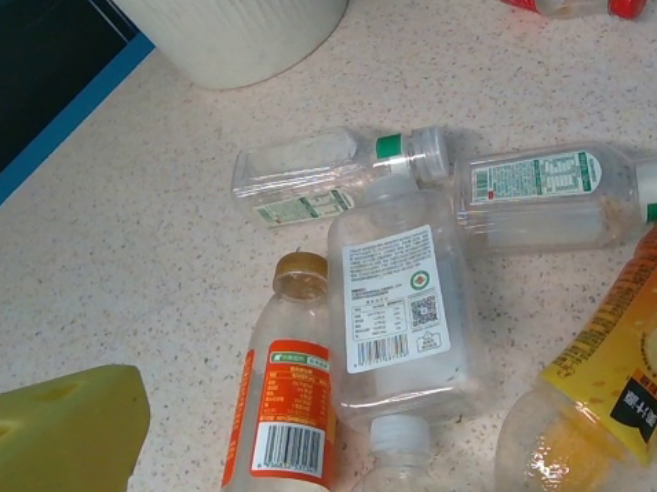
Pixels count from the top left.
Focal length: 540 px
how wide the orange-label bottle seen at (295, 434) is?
It's about 42 mm across.

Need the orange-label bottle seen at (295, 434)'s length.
Around 72 mm long.

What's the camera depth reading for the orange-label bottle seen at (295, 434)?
That's 283 mm.

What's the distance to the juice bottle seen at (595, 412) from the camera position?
Around 241 mm.

